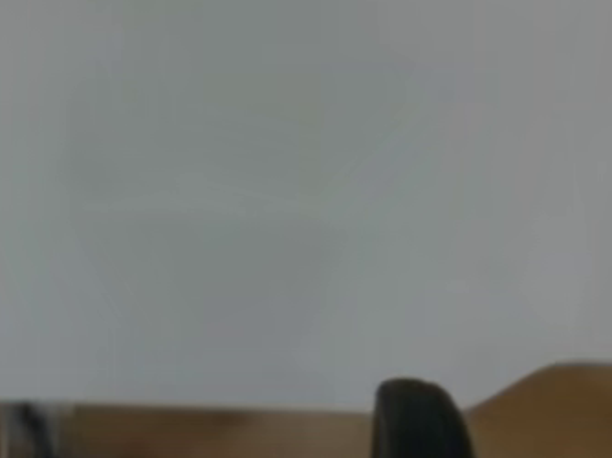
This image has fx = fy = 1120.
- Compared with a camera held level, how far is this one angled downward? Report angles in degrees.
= 80
